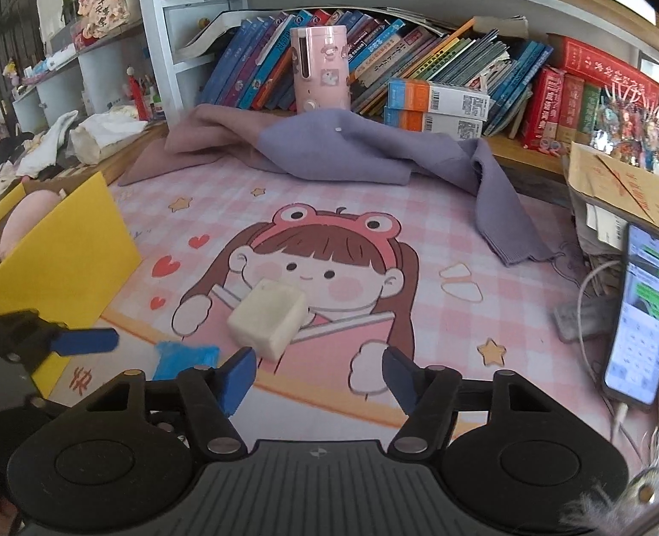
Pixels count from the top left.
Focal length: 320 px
- please estimate depth for pixel column 153, row 59
Measure in centimeters. Round it.
- ~43cm
- Give the depth of pixel column 449, row 219 relative to the camera. Measure in centimeters. Round it.
- ~34cm
- Between pixel column 172, row 131 and pixel column 113, row 386, which is further from where the shot was taken?
- pixel column 172, row 131
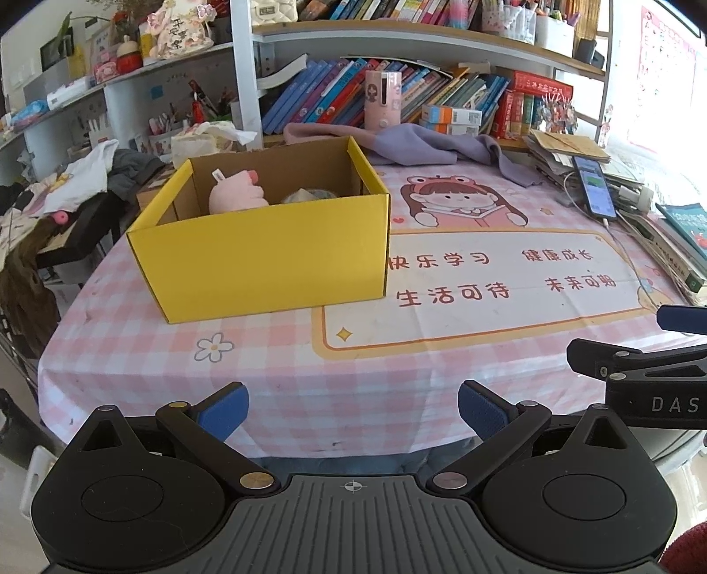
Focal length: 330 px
- please estimate depth for pixel column 562, row 365
Measure in centimeters. Round it.
- ~29cm
- Give the depth of pixel column 516, row 214 relative to the camera. Measure in centimeters. Round it.
- ~50cm
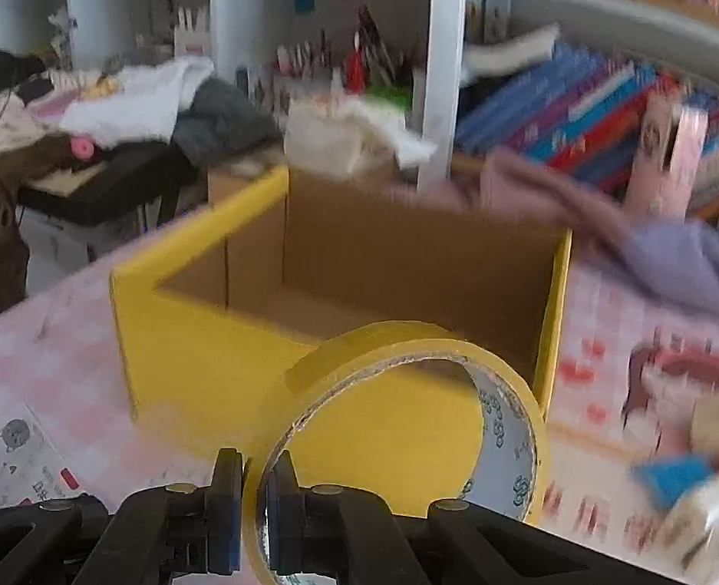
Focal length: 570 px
- please estimate depth for pixel column 281, row 213
Measure in centimeters. Round it.
- ~48cm
- Give the depth of pixel column 156, row 42 relative to the camera. Measure in centimeters. Round it.
- ~112cm
